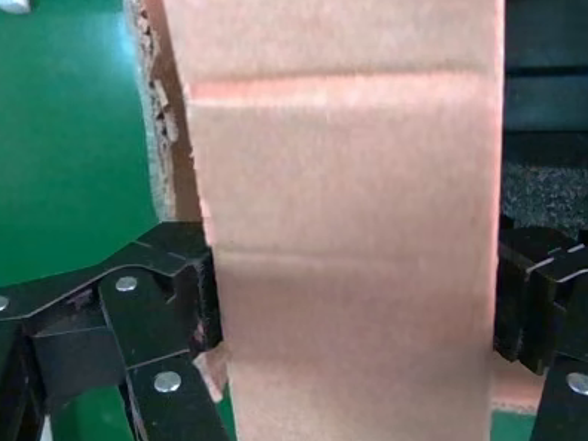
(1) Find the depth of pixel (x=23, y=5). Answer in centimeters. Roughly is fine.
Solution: I'd say 123 centimeters.
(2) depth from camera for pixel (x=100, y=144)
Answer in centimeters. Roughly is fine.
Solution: 133 centimeters or so.
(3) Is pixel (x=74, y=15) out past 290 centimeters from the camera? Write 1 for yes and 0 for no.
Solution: 0
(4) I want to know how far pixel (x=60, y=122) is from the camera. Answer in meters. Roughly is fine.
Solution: Maybe 1.33 meters.
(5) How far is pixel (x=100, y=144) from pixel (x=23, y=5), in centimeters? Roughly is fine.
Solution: Just about 31 centimeters.
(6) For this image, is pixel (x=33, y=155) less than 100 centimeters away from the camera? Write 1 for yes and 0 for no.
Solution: 0
